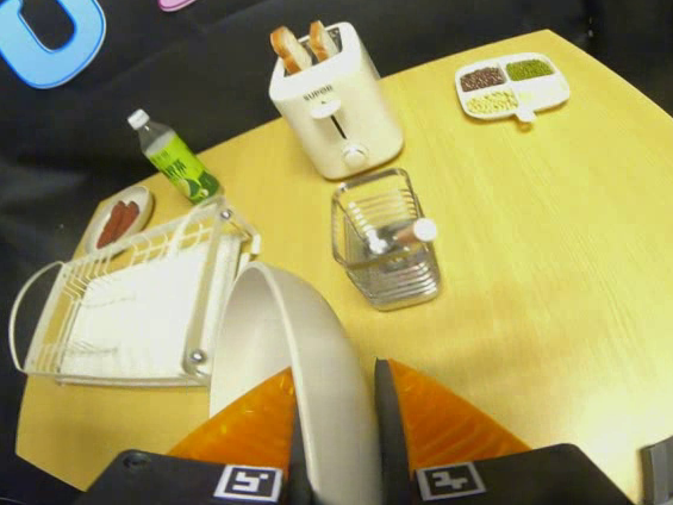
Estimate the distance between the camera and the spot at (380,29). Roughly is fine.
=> 0.64 metres
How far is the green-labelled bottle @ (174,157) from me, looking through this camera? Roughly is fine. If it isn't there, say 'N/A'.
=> 0.53 metres
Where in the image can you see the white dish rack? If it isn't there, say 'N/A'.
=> (132,315)
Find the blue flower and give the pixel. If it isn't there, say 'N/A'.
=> N/A
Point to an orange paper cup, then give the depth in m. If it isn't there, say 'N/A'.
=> N/A
